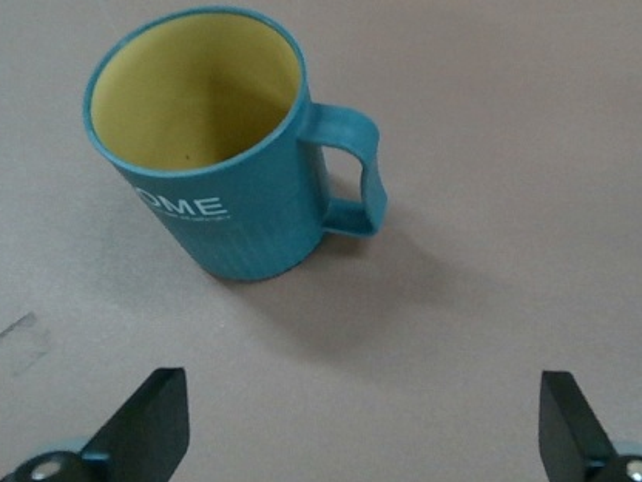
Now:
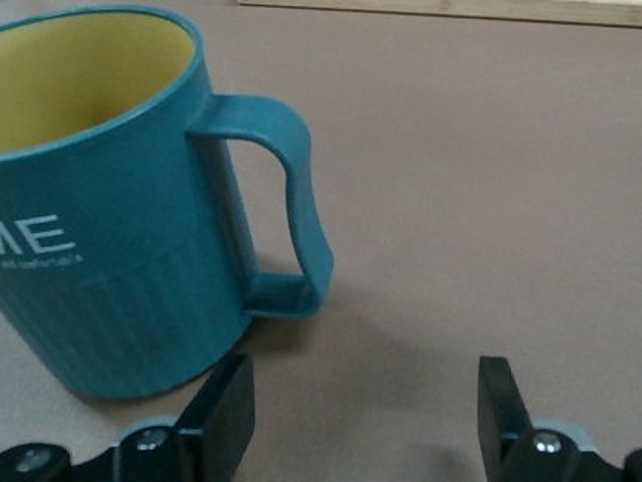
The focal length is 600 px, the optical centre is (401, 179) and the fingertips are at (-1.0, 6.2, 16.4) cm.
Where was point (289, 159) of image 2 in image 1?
[364, 158]
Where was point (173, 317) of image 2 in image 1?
[279, 240]
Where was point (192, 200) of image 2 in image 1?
[297, 176]
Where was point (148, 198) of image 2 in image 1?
[272, 183]
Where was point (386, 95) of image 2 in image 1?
[434, 21]
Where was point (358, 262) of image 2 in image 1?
[403, 188]
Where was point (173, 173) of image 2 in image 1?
[288, 166]
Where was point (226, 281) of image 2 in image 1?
[312, 214]
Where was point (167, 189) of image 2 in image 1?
[283, 176]
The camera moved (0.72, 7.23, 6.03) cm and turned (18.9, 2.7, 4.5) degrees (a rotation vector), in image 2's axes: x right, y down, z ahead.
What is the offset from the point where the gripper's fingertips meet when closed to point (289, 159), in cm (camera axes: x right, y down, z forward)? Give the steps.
In image 1: (364, 158)
Lens distortion: small
With the camera's turn undone = (364, 158) rotated by (-18.9, -2.7, -4.5) degrees = (339, 366)
Shift in y = 366 - 159 = 207 px
Pixels from centre = 366 - 179 = 187 px
Depth = (focal length * move down - pixels from centre * move ahead) / shift = (600 * 7.23 - 187 * 6.03) / 207 = (4338 - 1127.61) / 207 = 3210.39 / 207 = 15.5 cm
Right of the camera = (x - centre x) * depth / focal length = (289 - 401) * 15.5 / 600 = -2.9 cm
Down from the camera = (y - centre y) * depth / focal length = (159 - 179) * 15.5 / 600 = -0.5 cm
Offset = (right, down, depth) - fingertips = (-2.9, -0.5, 15.5) - (-1.0, 6.2, 16.4) = (-1.9, -6.7, -0.9) cm
Between the fingers? no
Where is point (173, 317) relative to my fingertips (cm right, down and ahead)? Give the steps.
In image 1: (279, 240)
Lens distortion: small
With the camera's turn undone = (279, 240) rotated by (-18.9, -2.7, -4.5) degrees = (250, 469)
Shift in y = 469 - 317 = 152 px
Pixels from centre = 469 - 179 = 290 px
Depth = (focal length * move down - pixels from centre * move ahead) / shift = (600 * 7.23 - 290 * 6.03) / 152 = (4338 - 1748.7) / 152 = 2589.3 / 152 = 17.0 cm
Right of the camera = (x - centre x) * depth / focal length = (173 - 401) * 17.0 / 600 = -6.5 cm
Down from the camera = (y - centre y) * depth / focal length = (317 - 179) * 17.0 / 600 = 3.9 cm
Offset = (right, down, depth) - fingertips = (-6.5, 3.9, 17.0) - (-1.0, 6.2, 16.4) = (-5.5, -2.3, 0.6) cm
Between the fingers? no
